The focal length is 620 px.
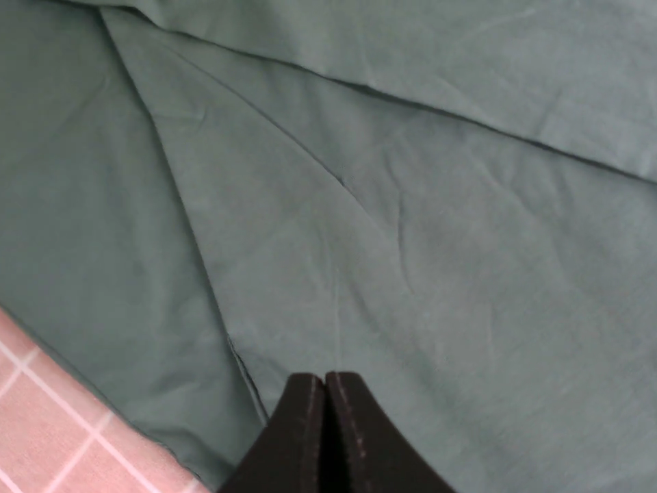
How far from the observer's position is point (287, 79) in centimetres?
32.4

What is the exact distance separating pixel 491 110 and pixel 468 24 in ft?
0.16

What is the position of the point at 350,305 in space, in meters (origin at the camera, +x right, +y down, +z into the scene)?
(0.010, 0.026, 0.277)

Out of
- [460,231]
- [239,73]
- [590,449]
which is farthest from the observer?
[239,73]

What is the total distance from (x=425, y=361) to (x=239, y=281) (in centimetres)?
9.1

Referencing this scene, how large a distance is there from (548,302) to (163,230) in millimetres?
181

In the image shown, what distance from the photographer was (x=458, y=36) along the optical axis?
31.4 centimetres

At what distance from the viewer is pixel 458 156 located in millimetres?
293

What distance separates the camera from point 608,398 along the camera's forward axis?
253 mm

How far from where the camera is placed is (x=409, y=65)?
31.2 cm

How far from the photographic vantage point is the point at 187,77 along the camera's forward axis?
334 mm

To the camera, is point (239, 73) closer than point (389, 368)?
No

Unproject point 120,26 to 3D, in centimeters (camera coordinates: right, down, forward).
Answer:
(-11.9, -12.5, 35.3)

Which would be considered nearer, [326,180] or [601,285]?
[601,285]

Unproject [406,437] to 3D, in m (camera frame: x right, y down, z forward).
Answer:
(0.032, 0.079, 0.257)

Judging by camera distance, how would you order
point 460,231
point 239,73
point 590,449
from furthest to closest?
point 239,73 > point 460,231 > point 590,449

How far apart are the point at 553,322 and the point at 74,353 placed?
214 millimetres

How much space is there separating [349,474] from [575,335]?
0.21 meters

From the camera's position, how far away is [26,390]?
0.28 m

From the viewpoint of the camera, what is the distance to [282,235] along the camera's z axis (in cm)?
29.2

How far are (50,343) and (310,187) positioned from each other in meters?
0.14

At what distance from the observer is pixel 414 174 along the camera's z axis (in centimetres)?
29.3
